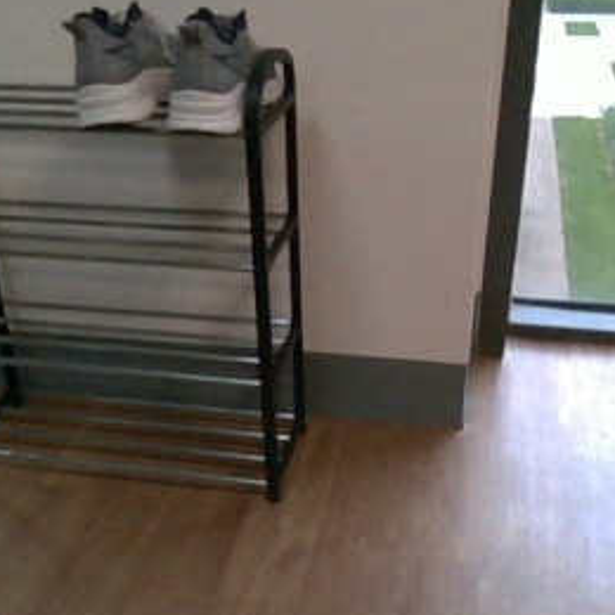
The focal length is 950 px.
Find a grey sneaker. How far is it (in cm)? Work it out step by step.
Location: (126, 57)
Opposite edges: (115, 17), (131, 122)
Span in the image = sqrt((131 - 115)**2 + (122 - 17)**2) = 106 px
Actual span ~ 11.4 cm
Distance = focal length * actual span / span in the image = 950 * 11.4 / 106 = 102.2 cm
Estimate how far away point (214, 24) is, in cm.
104.4
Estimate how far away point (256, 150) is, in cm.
109.6
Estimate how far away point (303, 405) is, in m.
1.436
